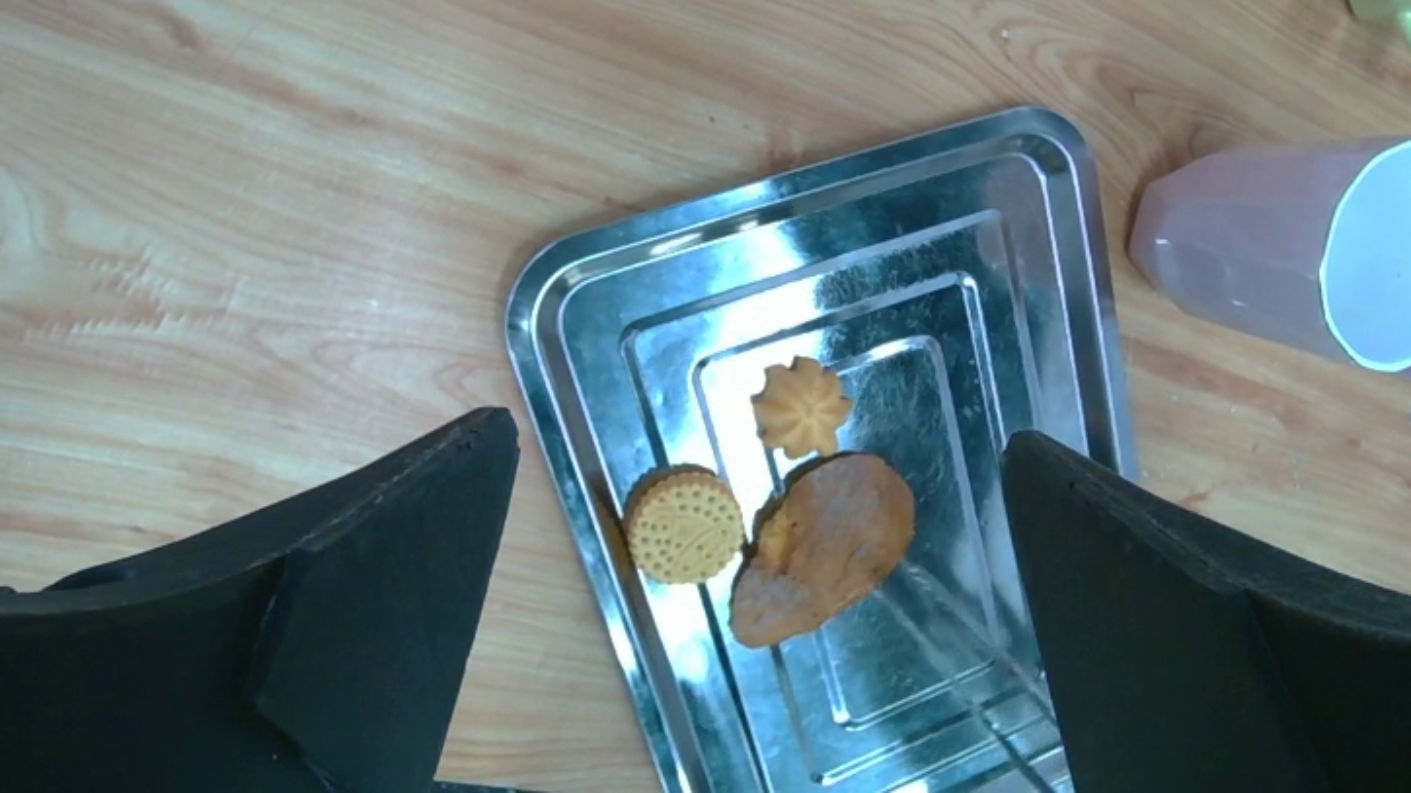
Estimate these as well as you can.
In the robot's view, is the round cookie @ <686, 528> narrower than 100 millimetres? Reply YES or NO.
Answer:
YES
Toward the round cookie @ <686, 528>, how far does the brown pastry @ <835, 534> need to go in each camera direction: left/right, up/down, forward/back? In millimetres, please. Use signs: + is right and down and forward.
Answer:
(-61, -3, -4)
